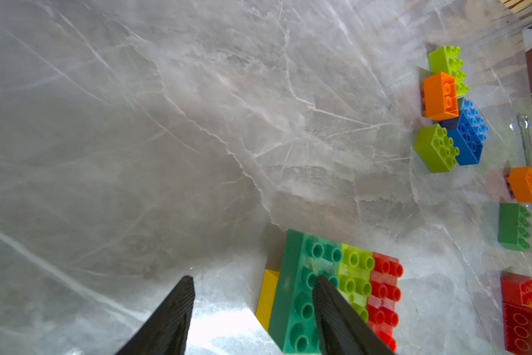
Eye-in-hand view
If you reflected this image in a mirror held along its side edge, would the reflection show the orange lego brick located at (439, 88) to the right or left of the yellow brick located at (271, 275)?
A. left
B. right
A.
If pixels are streamed from the bottom row upward, does the yellow brick located at (271, 275) arrive before the orange lego brick located at (439, 88)?
A. yes
B. no
A.
Reading across the image the way English is read, which one comes earlier, the orange lego brick located at (439, 88) or the yellow brick located at (271, 275)?
A. the yellow brick
B. the orange lego brick
A.
In a top-to-bottom list of what's in the photo, would the yellow brick located at (271, 275) be placed after the orange lego brick located at (439, 88)?
A. yes
B. no
A.
If a background remover erased everything farther away than the nearer of the orange lego brick located at (439, 88) and the yellow brick located at (271, 275), would the orange lego brick located at (439, 88) be erased?
A. yes
B. no
A.
If the two were slid sideways, each keeping its distance from the camera, until they overlapped in the picture, which of the orange lego brick located at (439, 88) or the yellow brick located at (271, 275) would be partly hidden?
A. the orange lego brick
B. the yellow brick
A.
